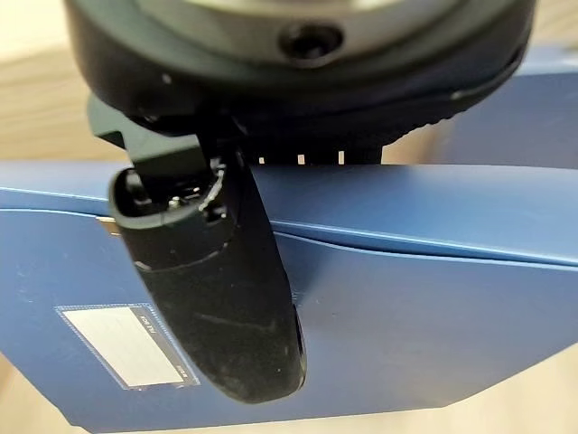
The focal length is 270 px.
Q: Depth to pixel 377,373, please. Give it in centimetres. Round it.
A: The camera is 14 centimetres from pixel 377,373.
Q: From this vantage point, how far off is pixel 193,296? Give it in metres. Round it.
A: 0.06 metres or so.
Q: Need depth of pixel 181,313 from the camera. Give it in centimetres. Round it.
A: 7 centimetres or so.
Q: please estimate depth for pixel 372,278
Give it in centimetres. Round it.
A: About 9 centimetres.
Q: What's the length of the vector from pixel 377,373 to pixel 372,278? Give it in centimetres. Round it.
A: Around 8 centimetres.
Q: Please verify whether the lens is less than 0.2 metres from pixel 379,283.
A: Yep.
